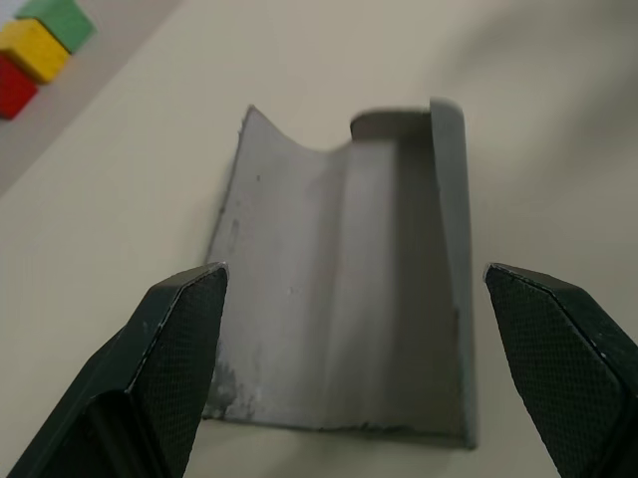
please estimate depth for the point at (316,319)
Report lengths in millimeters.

185 millimetres

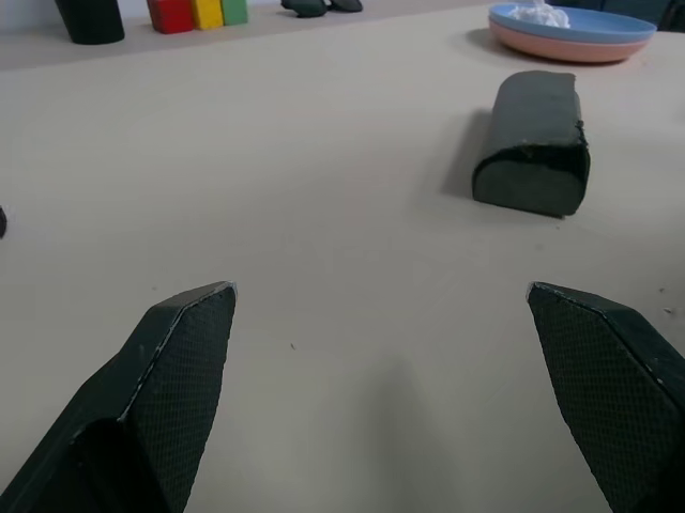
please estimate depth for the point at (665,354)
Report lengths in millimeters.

65 millimetres

